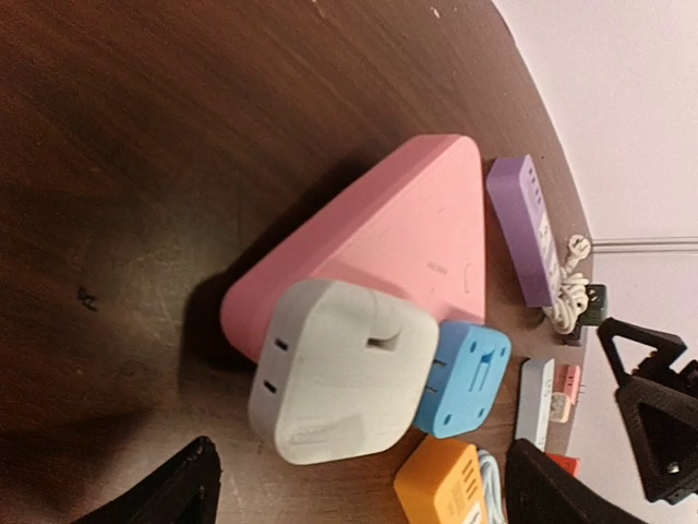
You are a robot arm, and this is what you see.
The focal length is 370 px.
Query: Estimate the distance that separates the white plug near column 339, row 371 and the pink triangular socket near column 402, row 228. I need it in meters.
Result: Approx. 0.059 m.
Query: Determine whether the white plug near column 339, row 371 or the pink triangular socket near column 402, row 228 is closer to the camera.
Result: The white plug.
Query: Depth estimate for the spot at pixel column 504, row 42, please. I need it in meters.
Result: Approx. 0.367 m.
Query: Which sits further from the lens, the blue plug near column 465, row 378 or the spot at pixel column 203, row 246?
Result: The blue plug near column 465, row 378.
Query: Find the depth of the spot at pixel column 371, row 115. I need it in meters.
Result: Approx. 0.185 m.
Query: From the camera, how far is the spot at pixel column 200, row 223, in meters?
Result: Approx. 0.120 m.
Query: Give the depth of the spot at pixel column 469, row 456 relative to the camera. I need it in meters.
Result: Approx. 0.203 m.
